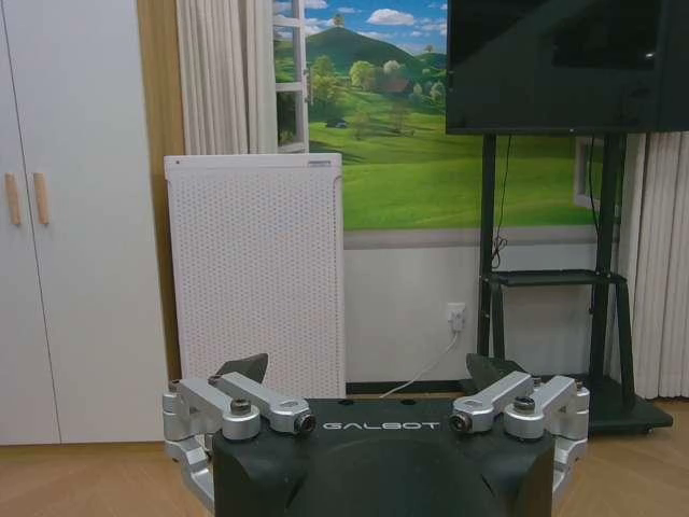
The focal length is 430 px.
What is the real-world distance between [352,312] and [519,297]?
762mm

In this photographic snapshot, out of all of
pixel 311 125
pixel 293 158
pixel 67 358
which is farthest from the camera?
pixel 311 125

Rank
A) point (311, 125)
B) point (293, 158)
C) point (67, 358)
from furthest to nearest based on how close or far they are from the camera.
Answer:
point (311, 125) → point (67, 358) → point (293, 158)

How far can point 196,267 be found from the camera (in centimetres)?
135.6

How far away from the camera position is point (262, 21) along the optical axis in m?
1.612

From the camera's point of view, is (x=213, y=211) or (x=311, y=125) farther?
(x=311, y=125)

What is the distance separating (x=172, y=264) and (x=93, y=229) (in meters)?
0.265

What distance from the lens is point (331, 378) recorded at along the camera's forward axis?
142.4 centimetres

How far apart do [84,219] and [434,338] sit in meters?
1.467

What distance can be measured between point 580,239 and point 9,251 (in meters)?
2.201

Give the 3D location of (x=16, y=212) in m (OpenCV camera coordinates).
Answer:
(-1.053, -0.168, 1.343)

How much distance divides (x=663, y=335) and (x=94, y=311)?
2.250 meters

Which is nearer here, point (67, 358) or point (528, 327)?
point (67, 358)

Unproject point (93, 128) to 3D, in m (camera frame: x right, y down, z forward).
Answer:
(-0.790, -0.426, 1.312)

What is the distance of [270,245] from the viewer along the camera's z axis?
1.349 metres

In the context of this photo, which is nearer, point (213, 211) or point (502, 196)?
point (213, 211)

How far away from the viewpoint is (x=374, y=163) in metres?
1.821

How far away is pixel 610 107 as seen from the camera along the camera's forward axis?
156.4 centimetres

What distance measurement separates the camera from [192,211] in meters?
1.327

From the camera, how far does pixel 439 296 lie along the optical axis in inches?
75.60

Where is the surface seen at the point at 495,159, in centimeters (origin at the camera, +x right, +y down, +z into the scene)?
(64.2, -45.2, 181.6)

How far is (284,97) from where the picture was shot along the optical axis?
69.77 inches

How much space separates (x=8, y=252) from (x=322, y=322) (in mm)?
1044
